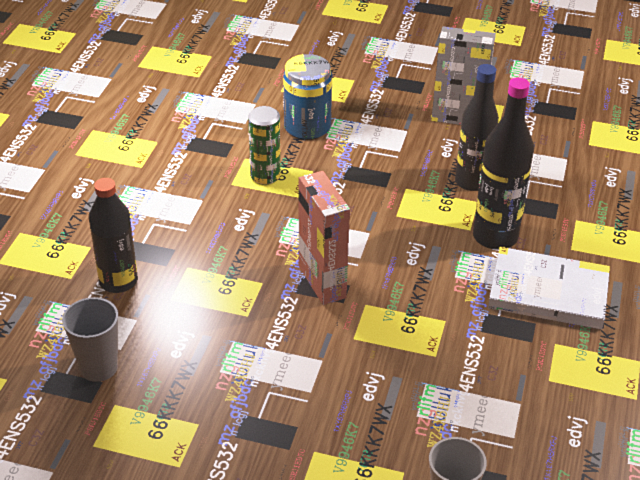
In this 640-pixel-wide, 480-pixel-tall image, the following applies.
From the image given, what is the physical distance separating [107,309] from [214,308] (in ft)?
0.634

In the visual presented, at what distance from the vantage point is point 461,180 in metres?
1.974

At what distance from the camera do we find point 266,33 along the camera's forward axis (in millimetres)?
2342

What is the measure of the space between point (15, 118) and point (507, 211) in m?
0.929

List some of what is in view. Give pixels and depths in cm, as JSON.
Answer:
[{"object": "can", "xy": [264, 144], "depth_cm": 191.9}, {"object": "bottle", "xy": [112, 239], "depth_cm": 170.7}]

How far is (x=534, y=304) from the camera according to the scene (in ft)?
5.723

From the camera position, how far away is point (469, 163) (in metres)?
1.941

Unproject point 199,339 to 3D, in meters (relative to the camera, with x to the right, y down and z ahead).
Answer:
(-0.180, 0.149, 1.712)

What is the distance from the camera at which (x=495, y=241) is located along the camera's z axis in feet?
6.091

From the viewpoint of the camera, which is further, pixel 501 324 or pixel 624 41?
pixel 624 41

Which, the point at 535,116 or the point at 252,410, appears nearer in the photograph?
the point at 252,410

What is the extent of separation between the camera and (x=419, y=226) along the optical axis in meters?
1.908

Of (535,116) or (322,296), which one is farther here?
(535,116)

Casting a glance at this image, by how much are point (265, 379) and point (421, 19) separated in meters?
1.032

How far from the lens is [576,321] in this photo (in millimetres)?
1741

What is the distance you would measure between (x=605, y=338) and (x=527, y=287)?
5.53 inches

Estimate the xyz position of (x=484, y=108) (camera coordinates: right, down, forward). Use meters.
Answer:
(0.269, -0.215, 1.873)

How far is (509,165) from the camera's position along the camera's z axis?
175.0cm
